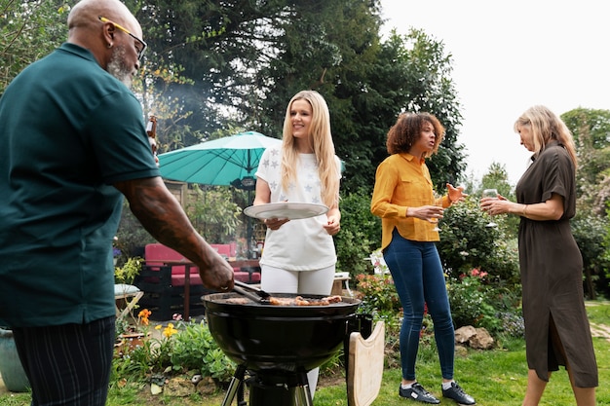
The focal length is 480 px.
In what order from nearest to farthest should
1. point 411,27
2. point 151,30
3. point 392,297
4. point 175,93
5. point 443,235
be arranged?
point 392,297, point 443,235, point 151,30, point 175,93, point 411,27

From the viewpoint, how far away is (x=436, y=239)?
328 cm

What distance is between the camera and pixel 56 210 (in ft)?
3.94

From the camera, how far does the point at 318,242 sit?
257 centimetres

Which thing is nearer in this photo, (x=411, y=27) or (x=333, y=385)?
(x=333, y=385)

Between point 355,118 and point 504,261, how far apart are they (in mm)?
7501

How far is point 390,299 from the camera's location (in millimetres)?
5484

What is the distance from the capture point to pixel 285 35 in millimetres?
12422

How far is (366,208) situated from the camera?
31.4 feet

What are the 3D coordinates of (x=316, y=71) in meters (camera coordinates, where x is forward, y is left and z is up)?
(12.38, -0.29, 3.37)

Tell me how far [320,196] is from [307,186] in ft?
0.29

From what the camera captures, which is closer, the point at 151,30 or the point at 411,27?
the point at 151,30

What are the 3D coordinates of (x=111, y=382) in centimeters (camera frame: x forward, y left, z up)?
(346, 138, -128)

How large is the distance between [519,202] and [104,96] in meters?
2.45

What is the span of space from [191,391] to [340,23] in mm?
11490

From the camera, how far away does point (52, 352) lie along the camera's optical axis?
121 centimetres

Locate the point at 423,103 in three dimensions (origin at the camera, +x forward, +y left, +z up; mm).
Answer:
(14055, -3448, 2895)

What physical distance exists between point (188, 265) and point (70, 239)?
16.8 feet

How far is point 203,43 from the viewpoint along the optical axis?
11.0 metres

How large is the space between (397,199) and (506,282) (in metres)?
4.02

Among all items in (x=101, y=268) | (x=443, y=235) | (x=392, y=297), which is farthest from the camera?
(x=443, y=235)

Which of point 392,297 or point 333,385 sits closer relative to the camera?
point 333,385

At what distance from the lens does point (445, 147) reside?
544 inches
